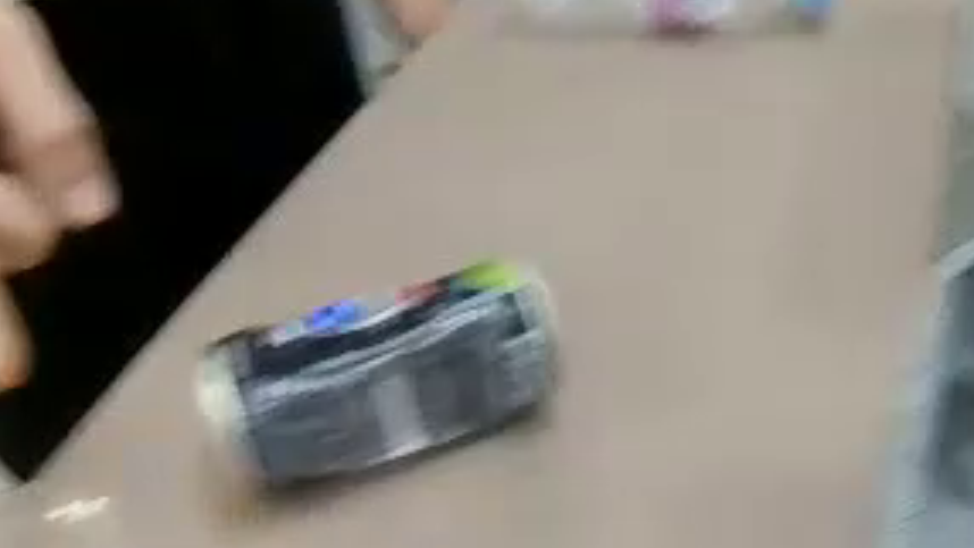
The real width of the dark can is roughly 55 mm.
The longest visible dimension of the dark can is 115 mm.
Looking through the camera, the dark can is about 392 mm away.
